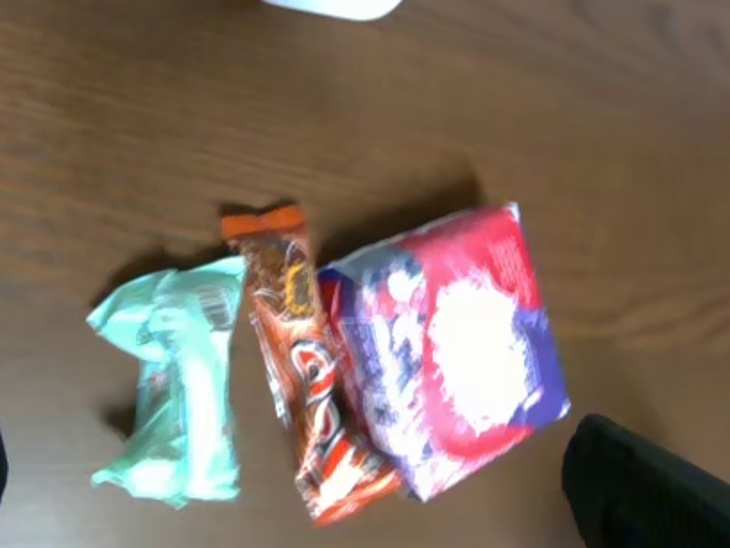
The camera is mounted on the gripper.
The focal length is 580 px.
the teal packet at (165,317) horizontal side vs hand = left
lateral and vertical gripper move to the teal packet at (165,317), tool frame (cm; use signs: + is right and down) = [-5, 8]
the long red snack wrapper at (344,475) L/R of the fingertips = right
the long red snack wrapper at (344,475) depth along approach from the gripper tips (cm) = 14
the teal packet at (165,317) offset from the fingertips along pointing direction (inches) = 6
